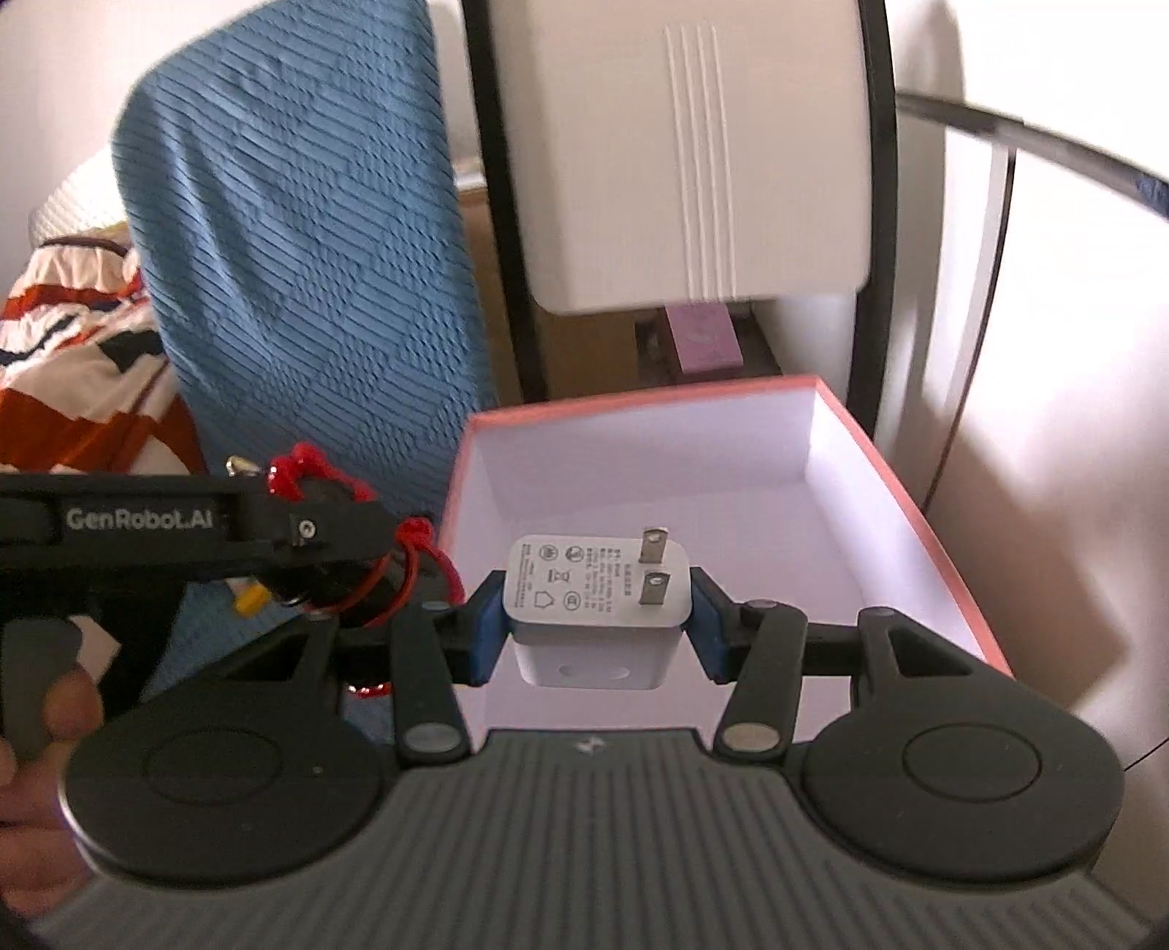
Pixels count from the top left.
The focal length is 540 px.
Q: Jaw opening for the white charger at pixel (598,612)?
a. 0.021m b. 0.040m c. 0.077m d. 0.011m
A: b.
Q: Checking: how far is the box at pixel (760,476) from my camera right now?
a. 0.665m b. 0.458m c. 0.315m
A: b.
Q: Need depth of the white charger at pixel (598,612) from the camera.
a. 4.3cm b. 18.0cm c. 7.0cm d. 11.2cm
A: d.
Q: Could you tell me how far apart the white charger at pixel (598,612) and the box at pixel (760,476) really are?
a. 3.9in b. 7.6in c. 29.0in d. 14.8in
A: d.
